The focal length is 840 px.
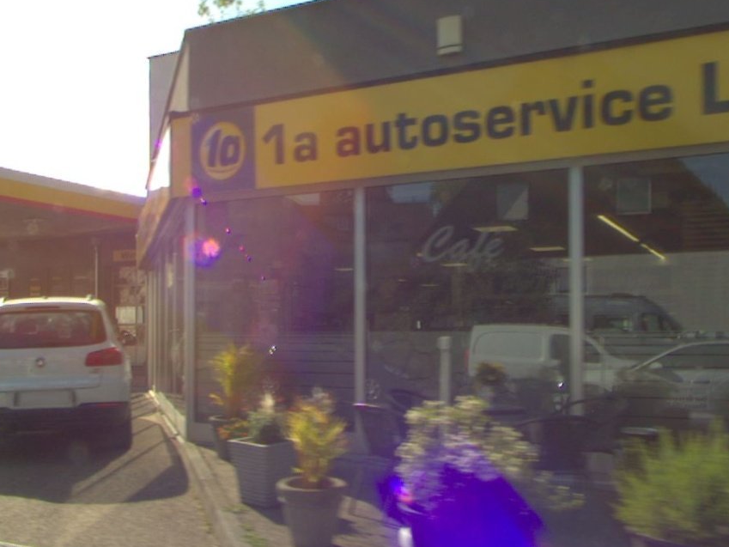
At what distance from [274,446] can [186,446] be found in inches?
111

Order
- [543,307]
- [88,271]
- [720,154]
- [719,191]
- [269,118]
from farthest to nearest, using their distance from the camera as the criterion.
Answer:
[88,271] → [543,307] → [719,191] → [269,118] → [720,154]

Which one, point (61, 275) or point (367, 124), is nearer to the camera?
point (367, 124)

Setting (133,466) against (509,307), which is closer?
(133,466)

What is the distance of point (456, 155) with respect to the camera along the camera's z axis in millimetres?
7277

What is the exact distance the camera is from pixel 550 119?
6.96m

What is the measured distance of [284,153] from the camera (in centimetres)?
799

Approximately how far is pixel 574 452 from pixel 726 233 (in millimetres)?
6017

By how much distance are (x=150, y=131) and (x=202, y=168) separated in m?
10.2

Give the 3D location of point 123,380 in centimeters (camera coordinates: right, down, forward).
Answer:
(-254, 108, 864)

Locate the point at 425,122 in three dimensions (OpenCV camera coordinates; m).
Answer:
(0.50, -1.24, 7.37)

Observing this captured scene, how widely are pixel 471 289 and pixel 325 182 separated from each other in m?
13.8

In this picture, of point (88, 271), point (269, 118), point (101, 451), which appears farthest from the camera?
point (88, 271)

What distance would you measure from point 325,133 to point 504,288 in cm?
1367

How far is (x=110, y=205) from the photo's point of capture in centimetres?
2561

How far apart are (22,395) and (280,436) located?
3.61 m

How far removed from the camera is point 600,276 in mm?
19751

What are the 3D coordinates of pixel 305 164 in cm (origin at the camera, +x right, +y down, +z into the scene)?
(-57, -98, 792)

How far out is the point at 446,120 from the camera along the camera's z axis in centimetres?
728

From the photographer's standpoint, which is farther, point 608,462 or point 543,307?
point 543,307

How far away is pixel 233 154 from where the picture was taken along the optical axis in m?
8.27

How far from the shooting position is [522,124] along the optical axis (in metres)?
7.03

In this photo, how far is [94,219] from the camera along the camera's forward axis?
26778mm
